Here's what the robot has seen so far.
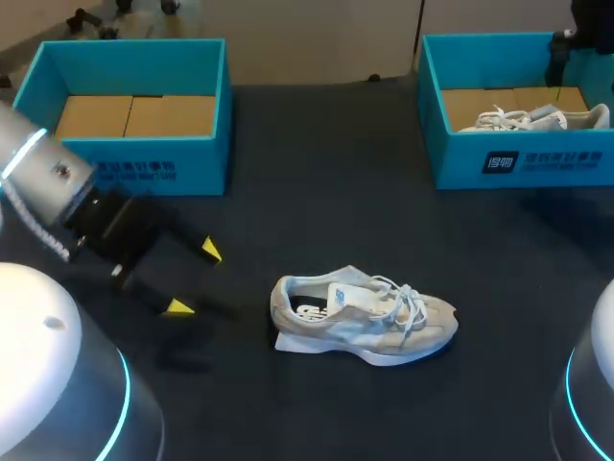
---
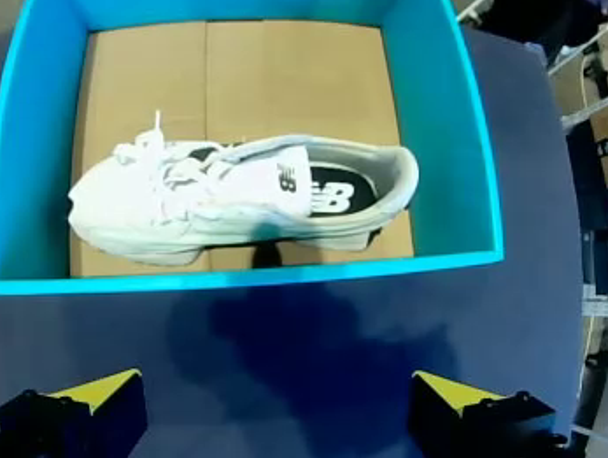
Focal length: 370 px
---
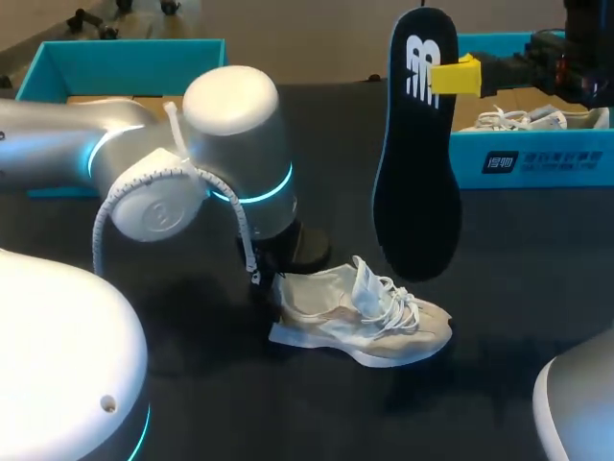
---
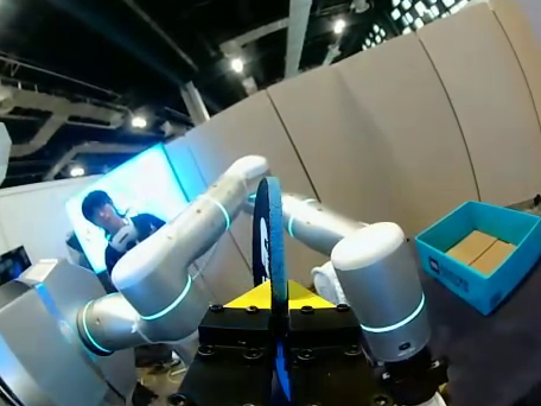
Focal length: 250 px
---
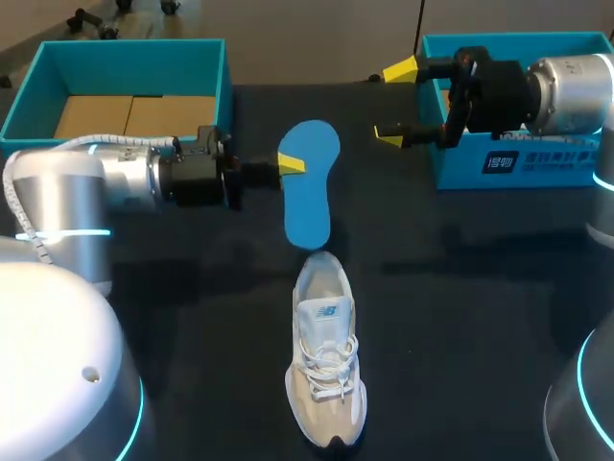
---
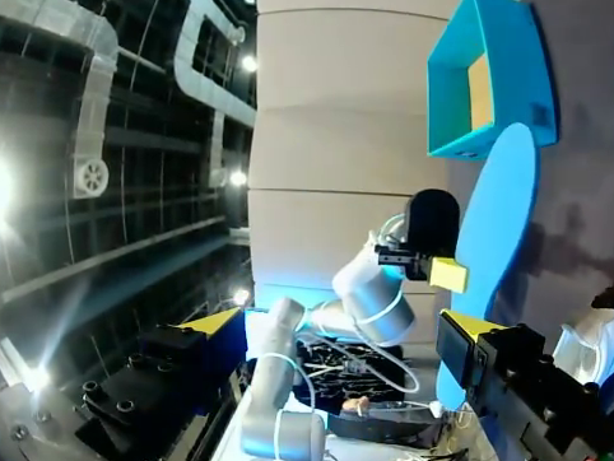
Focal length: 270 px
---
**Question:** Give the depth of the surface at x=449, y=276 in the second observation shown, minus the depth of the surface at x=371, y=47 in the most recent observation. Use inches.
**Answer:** -46.2in.

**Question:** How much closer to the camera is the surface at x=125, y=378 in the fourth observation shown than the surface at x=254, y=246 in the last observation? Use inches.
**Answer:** 68.7in.

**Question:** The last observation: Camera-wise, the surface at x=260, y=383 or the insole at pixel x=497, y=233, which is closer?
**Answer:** The insole at pixel x=497, y=233.

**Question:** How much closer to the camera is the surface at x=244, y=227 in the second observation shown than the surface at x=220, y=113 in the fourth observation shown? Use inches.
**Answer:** 65.9in.

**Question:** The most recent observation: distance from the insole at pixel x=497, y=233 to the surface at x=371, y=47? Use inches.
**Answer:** 77.0in.

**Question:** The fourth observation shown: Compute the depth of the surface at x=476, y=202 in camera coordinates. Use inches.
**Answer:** 27.3in.

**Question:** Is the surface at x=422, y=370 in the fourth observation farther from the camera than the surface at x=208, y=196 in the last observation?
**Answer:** Nope.

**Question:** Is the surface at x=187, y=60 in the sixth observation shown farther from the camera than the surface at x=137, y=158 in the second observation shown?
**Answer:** Yep.

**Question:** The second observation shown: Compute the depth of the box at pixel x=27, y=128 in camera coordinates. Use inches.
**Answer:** 9.0in.

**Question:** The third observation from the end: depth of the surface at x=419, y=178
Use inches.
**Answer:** 72.7in.

